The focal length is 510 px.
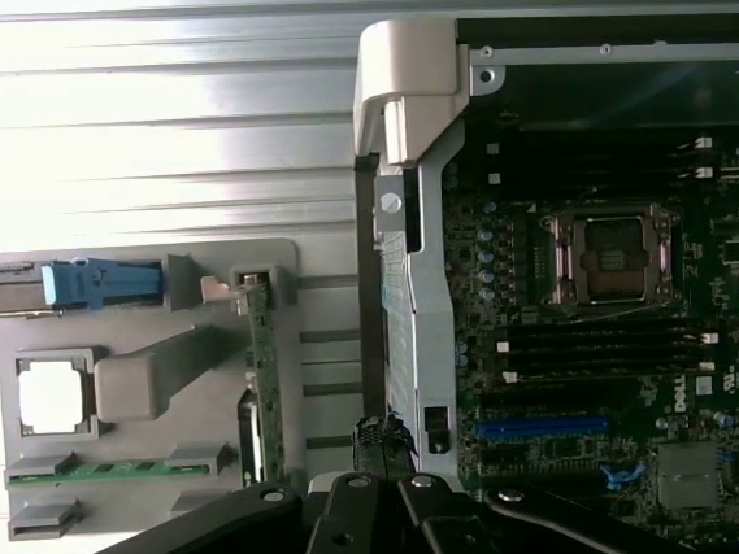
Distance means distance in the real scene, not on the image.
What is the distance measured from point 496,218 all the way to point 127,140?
271mm

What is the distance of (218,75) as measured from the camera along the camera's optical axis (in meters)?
0.370

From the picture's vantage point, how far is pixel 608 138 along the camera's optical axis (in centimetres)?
36.2

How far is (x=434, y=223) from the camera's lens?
8.87 inches

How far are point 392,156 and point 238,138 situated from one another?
19.1 cm

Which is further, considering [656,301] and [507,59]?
[656,301]

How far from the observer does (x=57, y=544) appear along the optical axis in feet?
1.207

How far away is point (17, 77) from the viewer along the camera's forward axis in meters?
0.364

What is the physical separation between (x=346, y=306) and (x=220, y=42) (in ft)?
0.699

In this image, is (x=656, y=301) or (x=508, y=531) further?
(x=656, y=301)

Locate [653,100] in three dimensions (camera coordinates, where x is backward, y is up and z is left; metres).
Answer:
(-0.306, 0.105, -0.168)

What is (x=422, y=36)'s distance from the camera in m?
0.208

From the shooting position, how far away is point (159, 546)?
0.266ft

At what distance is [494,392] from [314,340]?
13.4 cm

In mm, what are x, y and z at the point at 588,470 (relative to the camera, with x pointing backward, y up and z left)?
(-368, -140, -159)

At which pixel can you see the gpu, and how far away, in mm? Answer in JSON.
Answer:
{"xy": [263, 374], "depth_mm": 303}

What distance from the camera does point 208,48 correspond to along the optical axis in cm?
36.9
